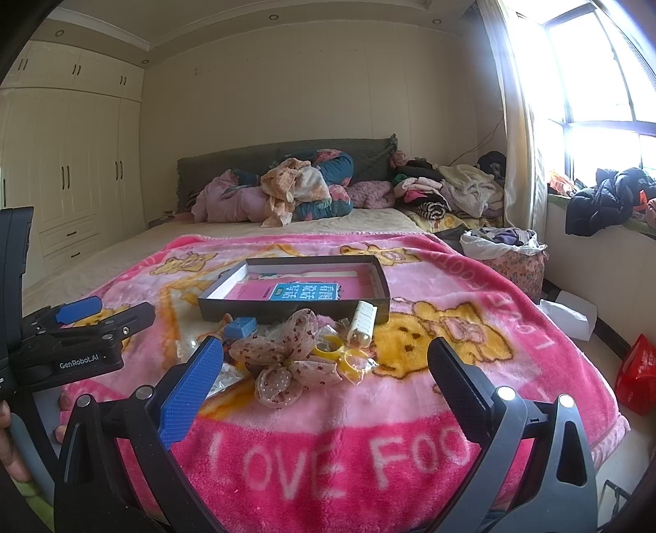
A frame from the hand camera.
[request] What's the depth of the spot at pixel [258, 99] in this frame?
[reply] About 81.9 in.
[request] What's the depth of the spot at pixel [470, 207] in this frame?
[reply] About 59.4 in.
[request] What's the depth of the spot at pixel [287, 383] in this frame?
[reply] About 9.1 in.
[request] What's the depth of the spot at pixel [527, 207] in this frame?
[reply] About 50.6 in.
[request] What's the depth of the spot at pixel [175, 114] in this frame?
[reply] About 82.7 in.
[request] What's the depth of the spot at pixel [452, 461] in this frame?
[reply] About 5.7 in.
